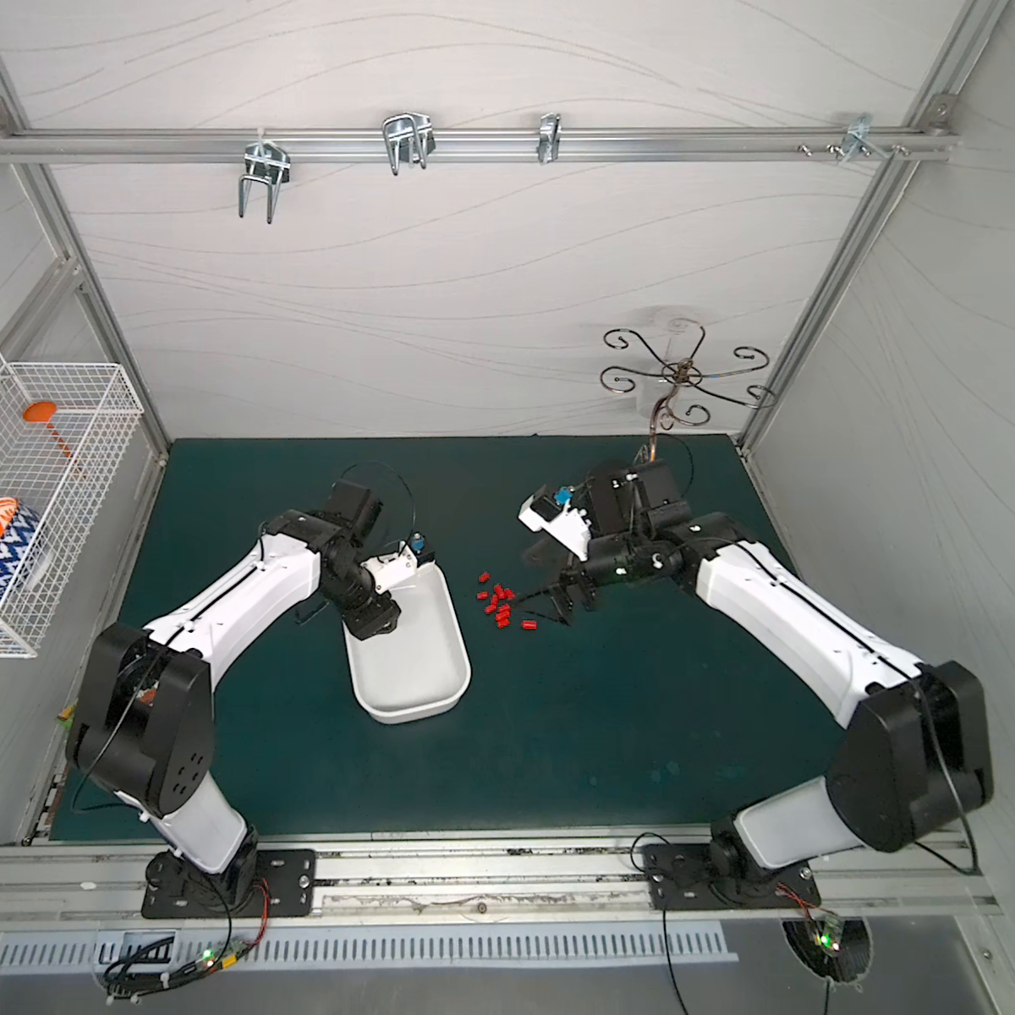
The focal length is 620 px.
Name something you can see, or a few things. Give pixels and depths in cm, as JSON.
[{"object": "copper wire jewelry stand", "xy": [683, 380], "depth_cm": 87.9}, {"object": "orange ball on stick", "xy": [40, 412], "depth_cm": 81.2}, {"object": "blue white patterned bowl", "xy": [9, 567], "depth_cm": 59.7}, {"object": "aluminium cross rail", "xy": [2, 143], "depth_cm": 77.9}]
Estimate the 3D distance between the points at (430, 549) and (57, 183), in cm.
73.7
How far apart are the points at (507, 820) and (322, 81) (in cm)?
97.1
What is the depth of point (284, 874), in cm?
75.4
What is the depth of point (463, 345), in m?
1.14
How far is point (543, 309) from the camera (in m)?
1.02
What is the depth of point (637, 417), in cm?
106.6
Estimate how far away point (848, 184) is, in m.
0.90
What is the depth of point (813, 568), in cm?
109.2
